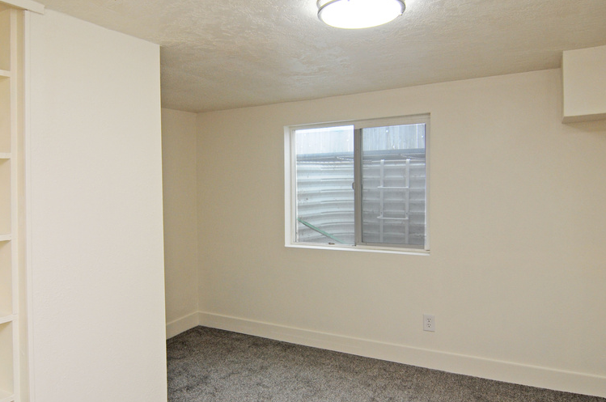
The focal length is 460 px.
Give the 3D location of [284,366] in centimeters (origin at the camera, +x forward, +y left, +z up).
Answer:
(359, 15, -131)

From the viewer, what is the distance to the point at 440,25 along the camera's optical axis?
225 centimetres

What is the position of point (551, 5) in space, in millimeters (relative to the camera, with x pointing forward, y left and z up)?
(2039, -1059, 831)

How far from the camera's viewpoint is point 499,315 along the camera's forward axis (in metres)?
3.31

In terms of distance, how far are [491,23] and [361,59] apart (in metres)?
0.78

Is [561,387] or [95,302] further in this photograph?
[561,387]

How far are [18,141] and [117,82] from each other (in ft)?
1.79

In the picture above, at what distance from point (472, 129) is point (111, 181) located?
8.25 feet

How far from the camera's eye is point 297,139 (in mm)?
4342

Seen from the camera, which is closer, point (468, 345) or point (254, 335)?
point (468, 345)

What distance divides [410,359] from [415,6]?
2659 mm

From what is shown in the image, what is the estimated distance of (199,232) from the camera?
470 centimetres

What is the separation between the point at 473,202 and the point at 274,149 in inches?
71.0

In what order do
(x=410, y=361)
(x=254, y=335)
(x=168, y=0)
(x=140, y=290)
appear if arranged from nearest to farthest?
(x=168, y=0) → (x=140, y=290) → (x=410, y=361) → (x=254, y=335)

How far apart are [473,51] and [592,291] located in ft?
5.78

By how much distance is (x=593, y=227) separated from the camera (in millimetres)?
3040

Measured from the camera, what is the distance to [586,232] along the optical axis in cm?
306

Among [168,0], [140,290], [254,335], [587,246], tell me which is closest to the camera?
[168,0]

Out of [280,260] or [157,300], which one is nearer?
[157,300]

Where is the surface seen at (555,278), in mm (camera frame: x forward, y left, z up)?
(3141, -1718, -533)

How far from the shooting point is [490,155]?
3355mm

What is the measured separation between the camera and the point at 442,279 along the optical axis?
138 inches

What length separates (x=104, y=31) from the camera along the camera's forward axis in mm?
2126
